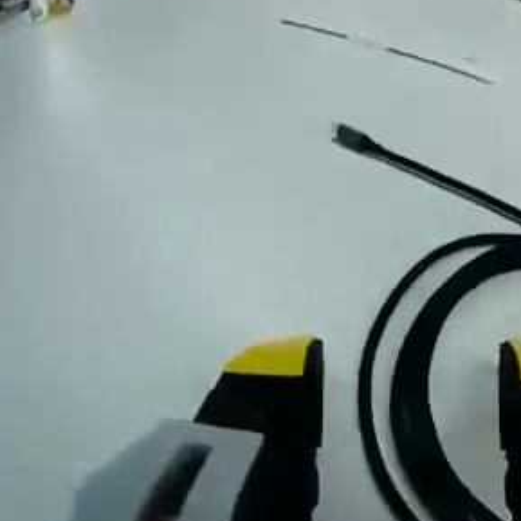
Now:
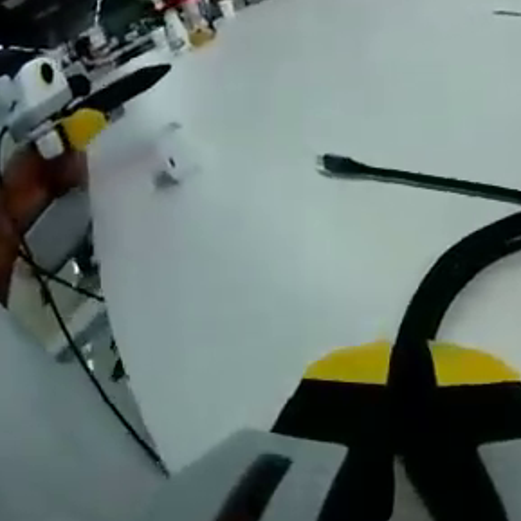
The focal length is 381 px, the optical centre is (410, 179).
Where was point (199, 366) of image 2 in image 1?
out of view
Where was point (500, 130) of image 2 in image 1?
[96, 203]
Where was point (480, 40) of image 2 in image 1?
[222, 59]
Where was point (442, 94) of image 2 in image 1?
[105, 137]
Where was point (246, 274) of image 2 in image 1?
out of view
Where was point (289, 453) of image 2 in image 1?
on the gripper
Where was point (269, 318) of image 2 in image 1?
out of view
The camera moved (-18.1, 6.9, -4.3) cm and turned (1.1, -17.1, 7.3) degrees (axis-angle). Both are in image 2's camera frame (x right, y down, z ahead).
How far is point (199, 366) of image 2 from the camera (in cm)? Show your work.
In image 1: out of view, so can't triangulate
Estimated depth ~ 13.3 cm
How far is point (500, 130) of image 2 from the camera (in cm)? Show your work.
In image 1: (96, 203)
Lens distortion: too large to triangulate
Estimated depth ~ 24.9 cm
